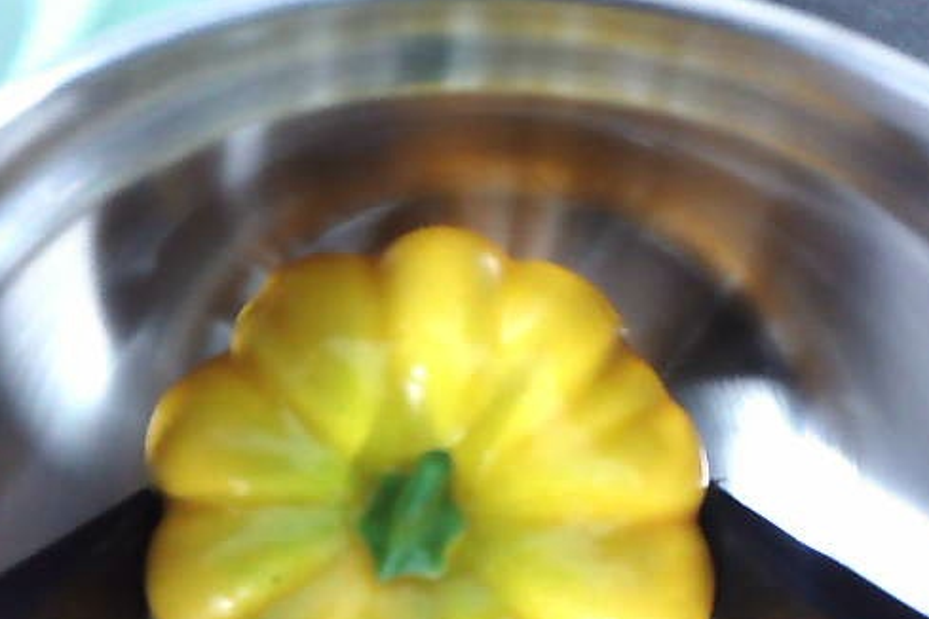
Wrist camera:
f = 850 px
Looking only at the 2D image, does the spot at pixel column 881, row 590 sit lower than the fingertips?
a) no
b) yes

b) yes

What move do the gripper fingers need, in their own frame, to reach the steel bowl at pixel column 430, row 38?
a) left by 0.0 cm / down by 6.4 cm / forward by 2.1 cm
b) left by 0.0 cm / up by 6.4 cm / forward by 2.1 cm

b) left by 0.0 cm / up by 6.4 cm / forward by 2.1 cm

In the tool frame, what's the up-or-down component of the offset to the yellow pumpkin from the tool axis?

Up by 1.6 cm

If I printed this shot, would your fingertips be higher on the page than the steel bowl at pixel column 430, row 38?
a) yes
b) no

b) no

